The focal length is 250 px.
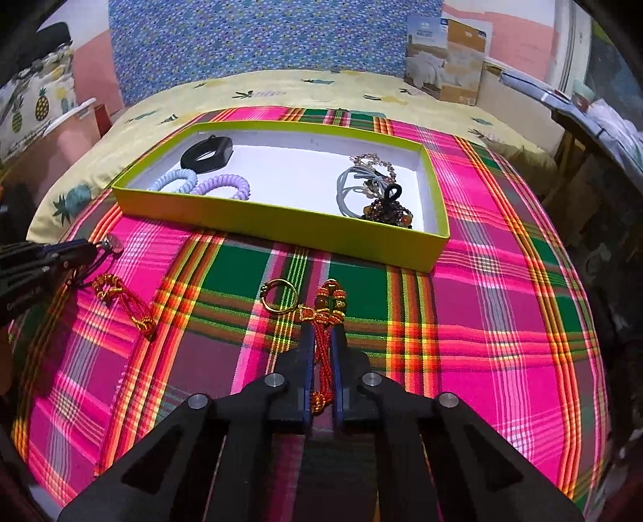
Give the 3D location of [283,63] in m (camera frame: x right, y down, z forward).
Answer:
(-0.202, -1.142, 1.006)

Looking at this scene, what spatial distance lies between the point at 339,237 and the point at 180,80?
1493mm

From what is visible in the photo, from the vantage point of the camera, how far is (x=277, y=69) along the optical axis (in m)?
1.026

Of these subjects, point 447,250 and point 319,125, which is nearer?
point 447,250

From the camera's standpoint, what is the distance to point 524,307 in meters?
0.142

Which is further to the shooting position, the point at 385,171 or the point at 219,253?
the point at 385,171

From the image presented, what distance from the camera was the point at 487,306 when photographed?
14.3cm

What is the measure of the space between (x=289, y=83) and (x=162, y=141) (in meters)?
0.868

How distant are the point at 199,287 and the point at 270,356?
0.208 feet

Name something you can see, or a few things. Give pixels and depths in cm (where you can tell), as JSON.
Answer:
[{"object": "gold ring", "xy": [280, 298]}, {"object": "plaid cloth", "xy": [502, 281], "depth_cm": 15.7}]

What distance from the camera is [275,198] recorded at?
19.5 centimetres

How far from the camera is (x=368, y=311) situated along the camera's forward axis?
138 mm

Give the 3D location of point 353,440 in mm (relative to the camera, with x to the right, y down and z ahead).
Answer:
(16, 80, 95)

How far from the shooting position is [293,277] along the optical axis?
0.150 metres

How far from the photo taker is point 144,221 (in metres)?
0.177

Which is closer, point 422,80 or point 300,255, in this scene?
point 300,255

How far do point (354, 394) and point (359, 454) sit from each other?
0.153ft

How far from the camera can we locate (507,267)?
0.540 ft
